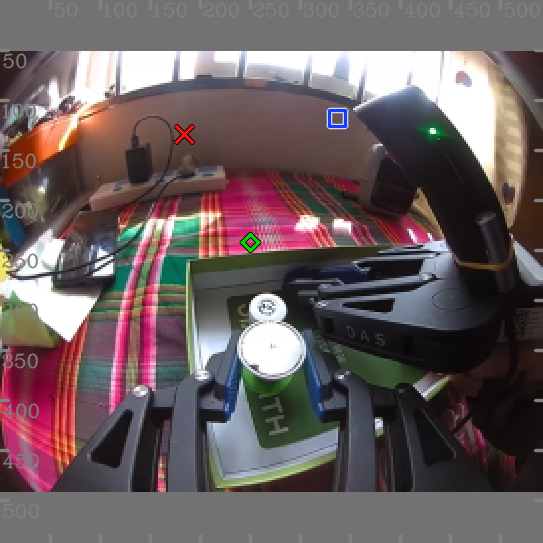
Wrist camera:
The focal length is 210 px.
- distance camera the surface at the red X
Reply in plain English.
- Somewhere near 330 mm.
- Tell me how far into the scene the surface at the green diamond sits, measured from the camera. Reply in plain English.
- About 227 mm from the camera.
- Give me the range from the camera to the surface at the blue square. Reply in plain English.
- It's roughly 355 mm from the lens.
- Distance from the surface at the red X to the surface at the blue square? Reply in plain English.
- I get 341 mm.
